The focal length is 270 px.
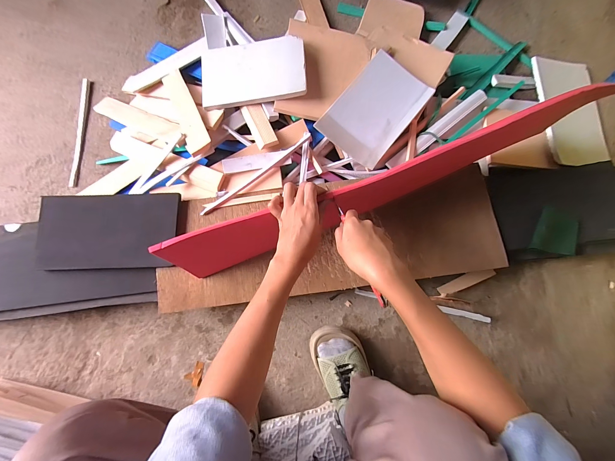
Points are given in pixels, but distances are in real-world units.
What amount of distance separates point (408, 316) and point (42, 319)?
0.762 metres

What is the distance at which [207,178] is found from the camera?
0.574m

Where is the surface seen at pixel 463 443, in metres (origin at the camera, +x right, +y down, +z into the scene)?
(0.118, 0.161, 0.202)

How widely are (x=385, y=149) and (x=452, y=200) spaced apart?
180 mm

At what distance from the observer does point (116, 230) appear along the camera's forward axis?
54.5cm

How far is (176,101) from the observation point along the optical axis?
598 millimetres

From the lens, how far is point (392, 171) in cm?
40.8

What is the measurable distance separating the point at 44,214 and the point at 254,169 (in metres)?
0.432

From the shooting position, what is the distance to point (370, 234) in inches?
13.55

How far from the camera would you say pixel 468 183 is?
1.857 ft

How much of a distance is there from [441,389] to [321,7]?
2.869ft

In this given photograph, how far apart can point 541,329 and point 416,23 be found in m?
0.779

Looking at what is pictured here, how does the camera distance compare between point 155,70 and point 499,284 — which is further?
point 155,70

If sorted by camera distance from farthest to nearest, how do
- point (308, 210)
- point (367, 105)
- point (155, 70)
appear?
1. point (155, 70)
2. point (367, 105)
3. point (308, 210)

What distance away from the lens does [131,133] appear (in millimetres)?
620

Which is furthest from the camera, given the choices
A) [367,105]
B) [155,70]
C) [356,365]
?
[155,70]

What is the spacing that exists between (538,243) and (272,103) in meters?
0.626

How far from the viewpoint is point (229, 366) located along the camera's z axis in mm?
293

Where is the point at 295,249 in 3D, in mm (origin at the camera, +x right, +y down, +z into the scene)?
(-17, 27, 375)

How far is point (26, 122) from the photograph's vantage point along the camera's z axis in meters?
0.674

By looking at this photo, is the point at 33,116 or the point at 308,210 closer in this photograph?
the point at 308,210

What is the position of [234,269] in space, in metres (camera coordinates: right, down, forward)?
(-0.148, 0.079, 0.542)
